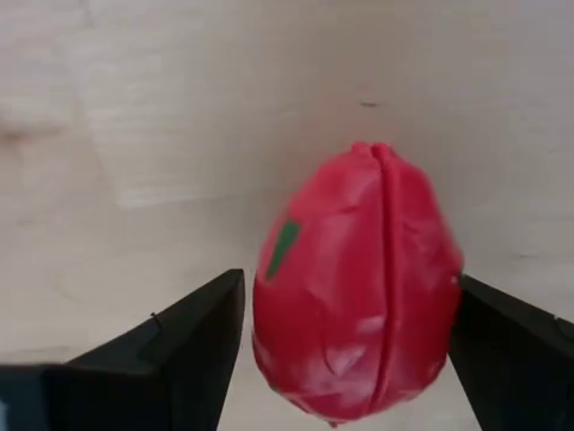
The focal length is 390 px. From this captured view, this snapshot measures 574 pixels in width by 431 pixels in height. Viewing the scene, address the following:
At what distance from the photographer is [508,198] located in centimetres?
10.7

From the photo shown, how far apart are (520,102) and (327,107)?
49 millimetres

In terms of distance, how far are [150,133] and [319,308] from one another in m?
0.066

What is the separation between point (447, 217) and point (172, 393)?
0.281ft

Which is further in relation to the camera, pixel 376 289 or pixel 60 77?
pixel 60 77

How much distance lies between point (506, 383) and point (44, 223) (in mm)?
129

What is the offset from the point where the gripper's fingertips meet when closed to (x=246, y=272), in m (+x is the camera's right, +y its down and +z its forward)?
(-0.027, -0.001, 0.014)

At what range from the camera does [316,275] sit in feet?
0.256

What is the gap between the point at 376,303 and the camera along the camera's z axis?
0.077 metres

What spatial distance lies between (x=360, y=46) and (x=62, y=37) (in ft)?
0.240

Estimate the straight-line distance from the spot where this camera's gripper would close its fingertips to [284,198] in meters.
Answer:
0.028

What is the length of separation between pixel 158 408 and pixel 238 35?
8.1 centimetres

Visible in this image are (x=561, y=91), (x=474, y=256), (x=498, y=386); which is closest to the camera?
(x=498, y=386)

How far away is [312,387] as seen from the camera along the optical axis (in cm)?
8.1

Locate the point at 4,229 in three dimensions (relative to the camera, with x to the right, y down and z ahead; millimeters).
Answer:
(-87, 4, 121)

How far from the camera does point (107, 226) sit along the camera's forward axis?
0.389 ft

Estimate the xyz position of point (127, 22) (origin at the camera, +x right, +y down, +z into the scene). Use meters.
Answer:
(-0.038, -0.047, 0.094)

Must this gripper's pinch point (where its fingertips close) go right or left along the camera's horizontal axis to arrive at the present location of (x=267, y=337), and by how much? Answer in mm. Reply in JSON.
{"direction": "left", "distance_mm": 19}

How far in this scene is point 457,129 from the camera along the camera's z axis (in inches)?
3.94

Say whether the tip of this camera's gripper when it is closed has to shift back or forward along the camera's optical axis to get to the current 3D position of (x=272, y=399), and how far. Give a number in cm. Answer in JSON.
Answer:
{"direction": "forward", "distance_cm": 3.7}

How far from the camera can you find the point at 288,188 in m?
0.110

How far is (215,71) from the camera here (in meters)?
0.098

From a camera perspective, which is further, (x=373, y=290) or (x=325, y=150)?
(x=325, y=150)

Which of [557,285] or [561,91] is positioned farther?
[557,285]

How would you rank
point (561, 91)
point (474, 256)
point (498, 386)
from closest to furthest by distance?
point (498, 386), point (561, 91), point (474, 256)

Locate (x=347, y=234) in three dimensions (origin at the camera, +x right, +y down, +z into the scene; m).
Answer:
(0.012, 0.004, 0.077)

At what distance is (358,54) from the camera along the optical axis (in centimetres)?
9.4
